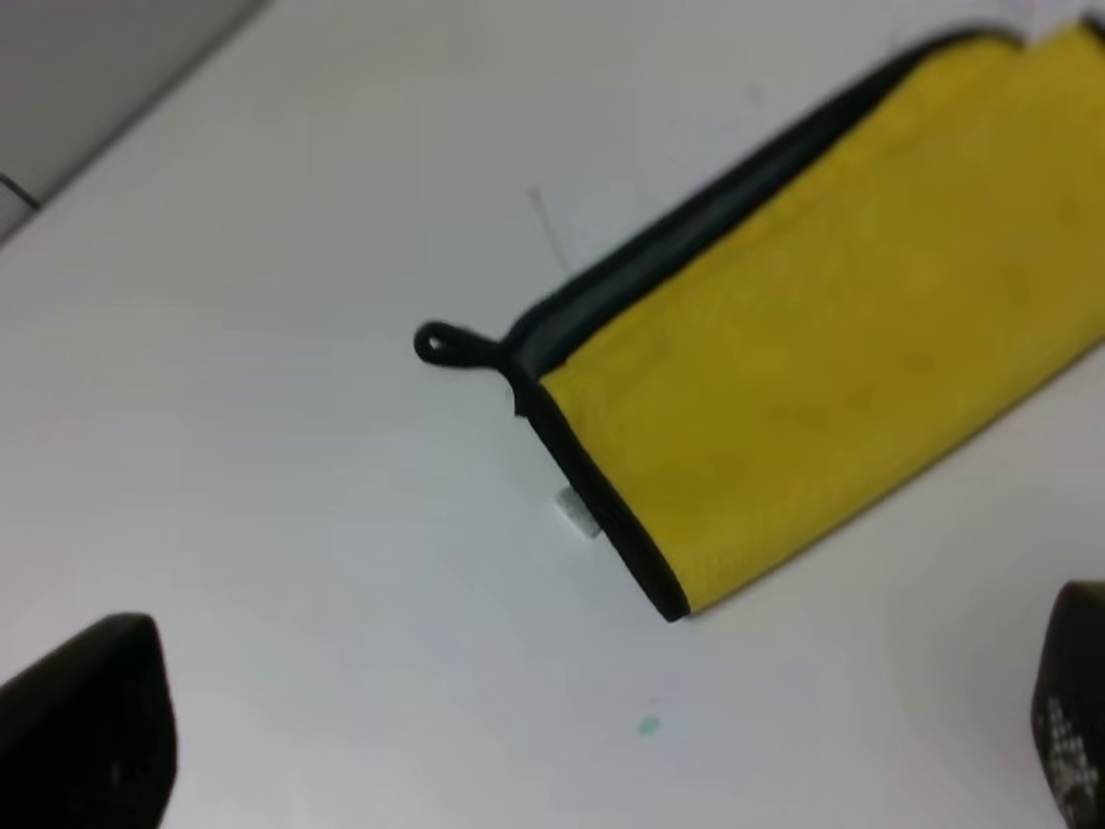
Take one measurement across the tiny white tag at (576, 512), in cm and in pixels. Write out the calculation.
Physical size ≈ 2.6 cm
Edge pixels: (559, 491), (596, 536)
Size in the image = √((596 − 559)² + (536 − 491)²) = 58 px
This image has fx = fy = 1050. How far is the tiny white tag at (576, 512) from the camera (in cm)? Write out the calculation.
Depth = focal length × physical size / size in the image = 1050 × 2.6 / 58 = 47.1 cm
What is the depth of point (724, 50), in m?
0.510
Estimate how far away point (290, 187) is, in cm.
52.9
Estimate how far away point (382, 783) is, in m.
0.426
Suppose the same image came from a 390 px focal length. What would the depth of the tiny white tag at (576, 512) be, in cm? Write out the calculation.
Depth = focal length × physical size / size in the image = 390 × 2.6 / 58 = 17.5 cm
